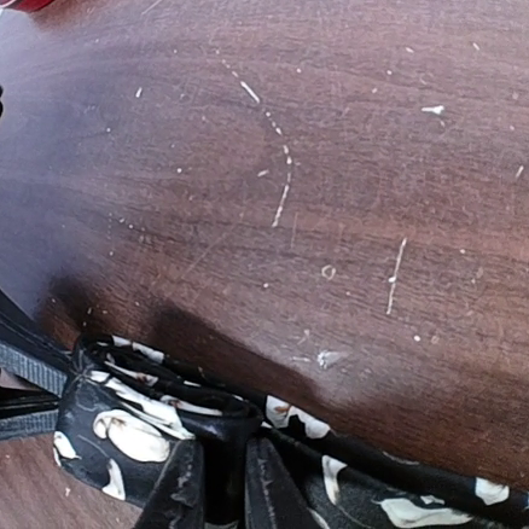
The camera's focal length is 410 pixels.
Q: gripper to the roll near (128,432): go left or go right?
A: left
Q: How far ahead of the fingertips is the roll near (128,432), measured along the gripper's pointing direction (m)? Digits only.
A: 0.007
